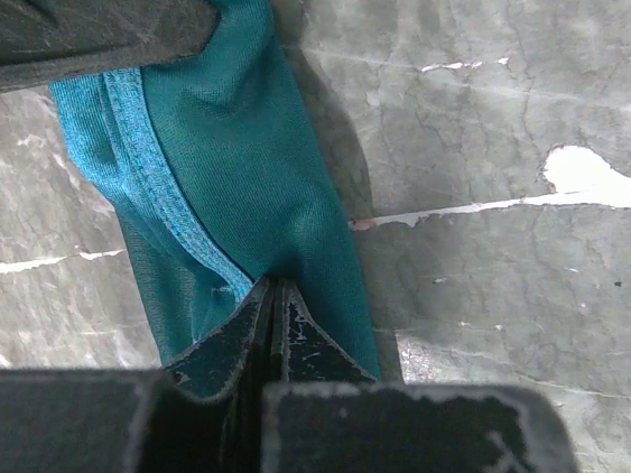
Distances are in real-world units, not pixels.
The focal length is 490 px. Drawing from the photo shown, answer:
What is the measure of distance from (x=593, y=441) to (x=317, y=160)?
0.104 meters

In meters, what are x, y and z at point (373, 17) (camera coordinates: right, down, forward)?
(0.015, -0.057, 0.124)

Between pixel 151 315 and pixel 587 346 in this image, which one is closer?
pixel 587 346

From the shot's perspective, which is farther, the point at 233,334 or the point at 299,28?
the point at 299,28

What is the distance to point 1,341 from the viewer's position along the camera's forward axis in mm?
257

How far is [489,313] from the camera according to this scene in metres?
0.132

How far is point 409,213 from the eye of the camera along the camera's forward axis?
0.440 ft

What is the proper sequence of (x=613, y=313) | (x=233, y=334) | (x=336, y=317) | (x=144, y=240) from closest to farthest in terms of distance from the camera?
(x=233, y=334)
(x=613, y=313)
(x=336, y=317)
(x=144, y=240)

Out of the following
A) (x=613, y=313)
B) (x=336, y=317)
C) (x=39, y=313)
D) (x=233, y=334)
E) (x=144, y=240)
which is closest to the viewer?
(x=233, y=334)

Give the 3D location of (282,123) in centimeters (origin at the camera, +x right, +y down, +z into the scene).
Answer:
(-0.9, -3.2, 13.5)

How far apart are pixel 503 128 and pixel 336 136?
4.4 centimetres

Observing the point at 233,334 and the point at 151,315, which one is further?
the point at 151,315

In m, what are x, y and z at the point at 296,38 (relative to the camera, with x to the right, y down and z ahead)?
(-0.005, -0.056, 0.135)

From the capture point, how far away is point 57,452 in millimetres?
30

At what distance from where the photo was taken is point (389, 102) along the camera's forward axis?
0.421 feet

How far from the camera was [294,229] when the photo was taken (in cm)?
13.8

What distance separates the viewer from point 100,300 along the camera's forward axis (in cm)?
20.8

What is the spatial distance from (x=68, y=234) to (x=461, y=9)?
0.579 feet

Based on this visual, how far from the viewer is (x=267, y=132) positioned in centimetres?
13.4

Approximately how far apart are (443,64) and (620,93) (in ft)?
0.128

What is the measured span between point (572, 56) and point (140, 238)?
5.39 inches

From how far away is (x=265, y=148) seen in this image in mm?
133

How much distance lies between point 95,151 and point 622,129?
0.144m
